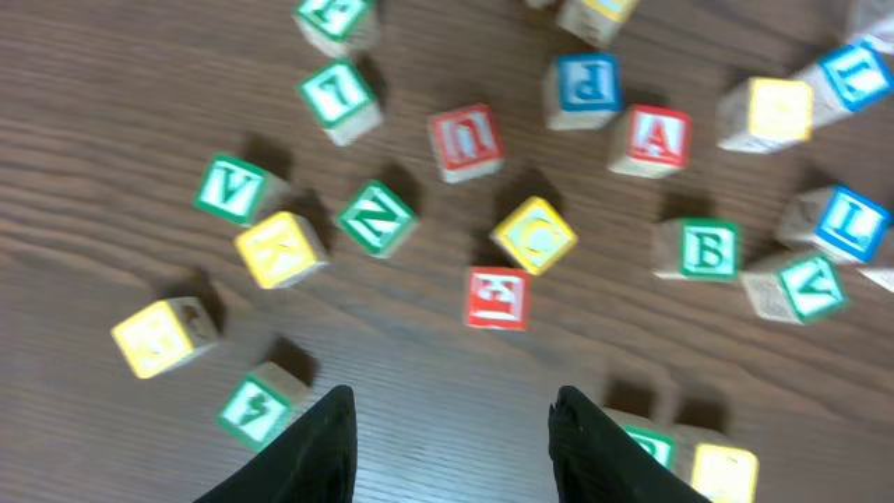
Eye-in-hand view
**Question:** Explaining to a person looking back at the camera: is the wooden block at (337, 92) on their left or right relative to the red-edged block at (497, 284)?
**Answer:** right

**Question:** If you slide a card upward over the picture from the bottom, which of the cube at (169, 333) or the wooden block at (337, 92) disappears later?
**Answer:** the wooden block

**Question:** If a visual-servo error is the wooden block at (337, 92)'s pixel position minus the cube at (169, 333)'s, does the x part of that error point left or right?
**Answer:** right

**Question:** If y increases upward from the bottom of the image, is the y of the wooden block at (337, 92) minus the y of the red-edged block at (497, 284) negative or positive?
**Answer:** positive

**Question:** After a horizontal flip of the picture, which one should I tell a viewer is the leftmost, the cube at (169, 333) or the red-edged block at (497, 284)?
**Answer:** the red-edged block

